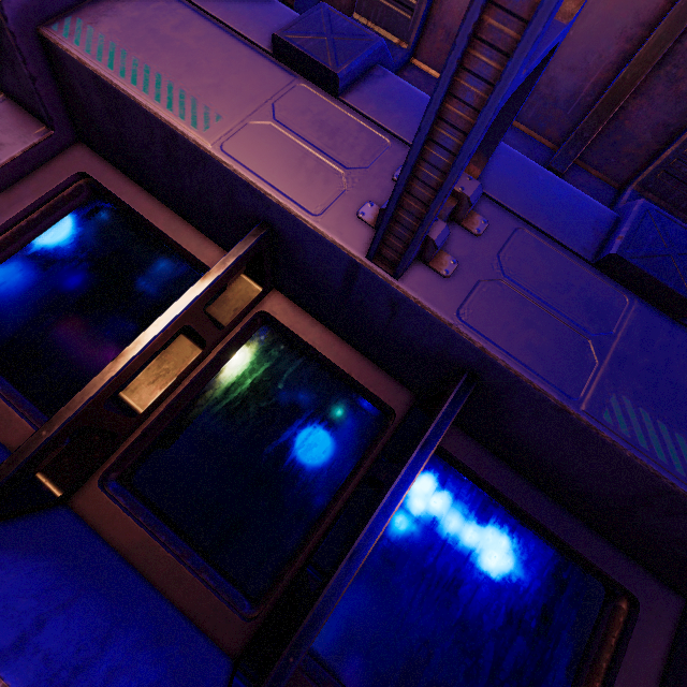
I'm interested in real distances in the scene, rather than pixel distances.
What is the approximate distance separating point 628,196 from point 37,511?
3.10 meters

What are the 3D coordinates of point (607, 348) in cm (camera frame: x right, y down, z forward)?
(108, 2, 141)

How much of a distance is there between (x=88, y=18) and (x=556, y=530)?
3.44 m

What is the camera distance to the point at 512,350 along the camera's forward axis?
4.49 feet

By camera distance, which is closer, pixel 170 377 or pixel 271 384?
pixel 170 377

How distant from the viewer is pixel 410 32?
193 cm

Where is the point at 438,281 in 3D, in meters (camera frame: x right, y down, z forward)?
(0.40, -0.26, 1.43)

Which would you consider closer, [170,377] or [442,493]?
[170,377]

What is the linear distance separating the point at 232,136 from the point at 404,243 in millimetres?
968

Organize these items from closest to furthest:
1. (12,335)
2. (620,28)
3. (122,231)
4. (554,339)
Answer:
(554,339) < (620,28) < (12,335) < (122,231)

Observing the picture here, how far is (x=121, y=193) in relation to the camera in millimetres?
2035

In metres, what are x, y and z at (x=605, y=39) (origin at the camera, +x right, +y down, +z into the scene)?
(1.23, -1.43, 1.61)

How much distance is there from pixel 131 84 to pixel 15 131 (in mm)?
944

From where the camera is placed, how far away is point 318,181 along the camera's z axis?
154cm

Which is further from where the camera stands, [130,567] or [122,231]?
[122,231]

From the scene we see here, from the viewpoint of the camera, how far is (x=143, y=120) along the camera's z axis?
5.41 feet

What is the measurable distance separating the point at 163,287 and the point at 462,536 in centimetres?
219

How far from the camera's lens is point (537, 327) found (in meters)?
1.41

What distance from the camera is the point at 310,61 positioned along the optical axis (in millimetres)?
1635

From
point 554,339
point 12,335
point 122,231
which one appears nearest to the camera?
point 554,339

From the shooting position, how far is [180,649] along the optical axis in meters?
1.31

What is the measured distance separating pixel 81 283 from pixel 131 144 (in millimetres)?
846

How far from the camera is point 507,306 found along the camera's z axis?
4.69 ft
